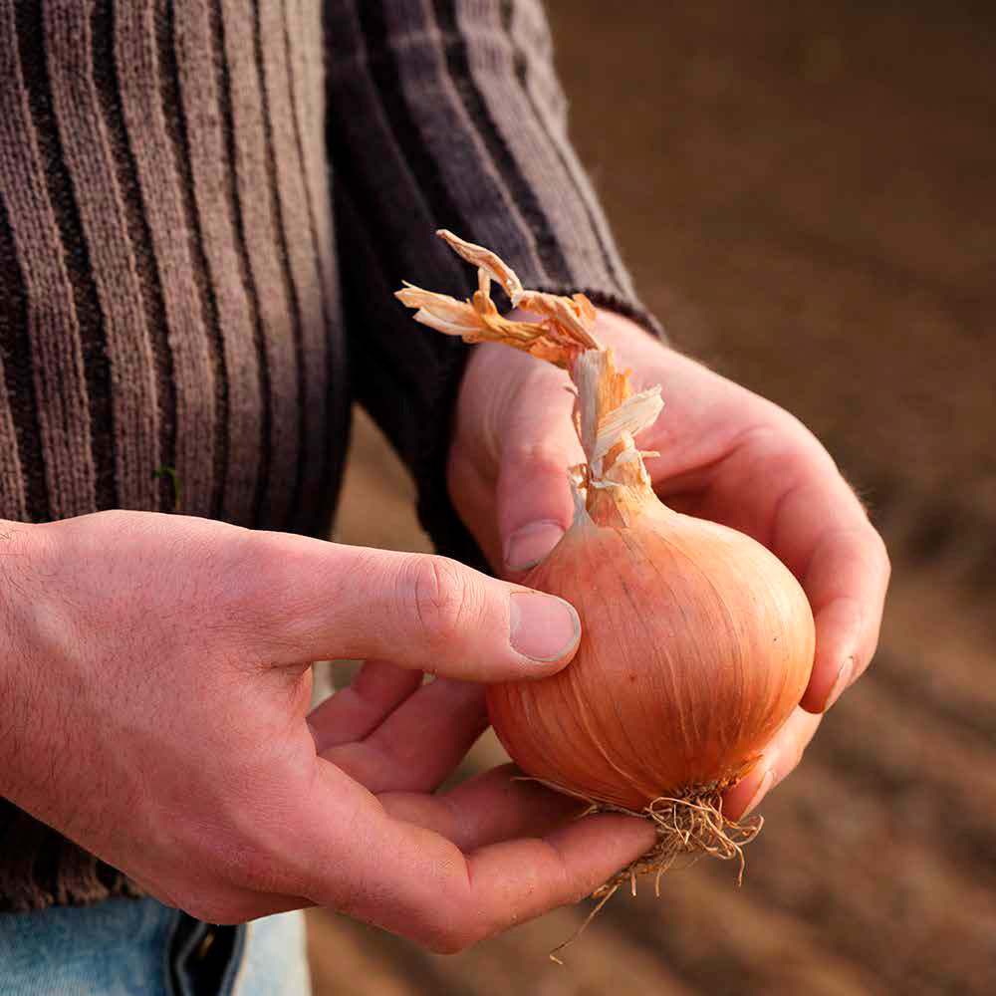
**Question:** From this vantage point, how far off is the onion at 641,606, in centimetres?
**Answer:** Approximately 36.1 centimetres

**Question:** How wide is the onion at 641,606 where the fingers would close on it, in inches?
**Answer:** Approximately 2.5 inches

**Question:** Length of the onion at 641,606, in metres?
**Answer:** Approximately 0.127 metres

